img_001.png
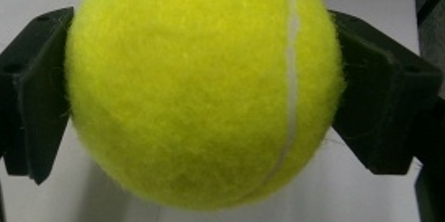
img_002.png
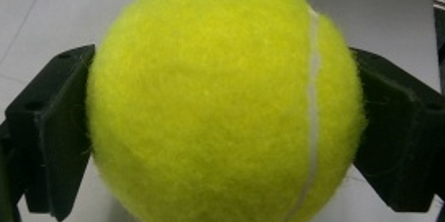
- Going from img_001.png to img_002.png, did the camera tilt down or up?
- Up
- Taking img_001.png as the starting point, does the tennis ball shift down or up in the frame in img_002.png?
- Down
